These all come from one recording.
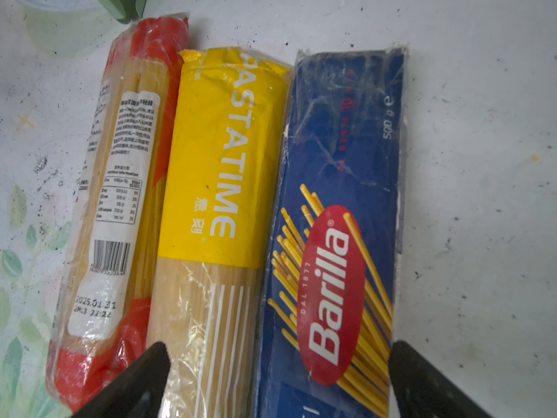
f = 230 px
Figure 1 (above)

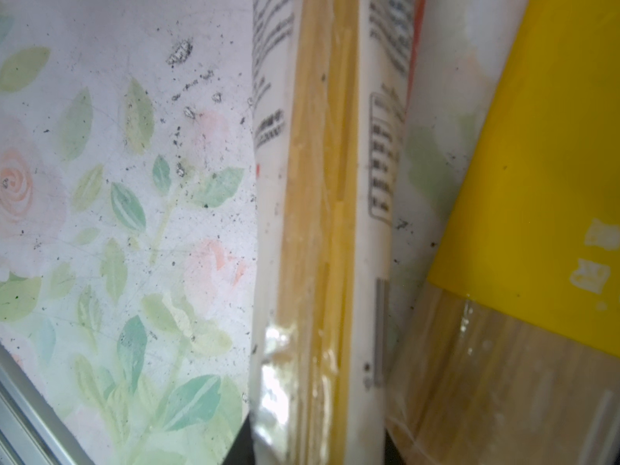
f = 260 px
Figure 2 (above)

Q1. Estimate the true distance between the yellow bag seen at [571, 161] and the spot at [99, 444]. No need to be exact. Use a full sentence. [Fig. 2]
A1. The distance separating the yellow bag seen at [571, 161] and the spot at [99, 444] is roughly 30 cm.

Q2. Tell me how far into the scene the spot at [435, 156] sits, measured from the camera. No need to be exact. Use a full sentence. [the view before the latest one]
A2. From the look of it, the spot at [435, 156] is 15 cm from the camera.

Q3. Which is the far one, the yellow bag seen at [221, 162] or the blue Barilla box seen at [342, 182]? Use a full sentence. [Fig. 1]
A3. Depth comparison of the yellow bag seen at [221, 162] and the blue Barilla box seen at [342, 182]: the farther is the yellow bag.

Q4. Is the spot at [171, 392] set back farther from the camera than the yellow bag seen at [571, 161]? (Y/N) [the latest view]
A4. Y.

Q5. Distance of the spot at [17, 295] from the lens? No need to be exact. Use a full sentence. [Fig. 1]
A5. From the look of it, the spot at [17, 295] is 22 cm from the camera.

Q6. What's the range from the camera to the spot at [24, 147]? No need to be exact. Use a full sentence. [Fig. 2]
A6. Along the camera's viewing axis, the spot at [24, 147] is 19 cm out.

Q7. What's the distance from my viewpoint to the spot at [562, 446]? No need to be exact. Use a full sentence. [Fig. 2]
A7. The distance between the camera and the spot at [562, 446] comes out to 8 cm.

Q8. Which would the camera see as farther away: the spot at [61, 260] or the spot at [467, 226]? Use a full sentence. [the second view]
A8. Of the spot at [61, 260] and the spot at [467, 226], the more remote from the camera is the spot at [61, 260].

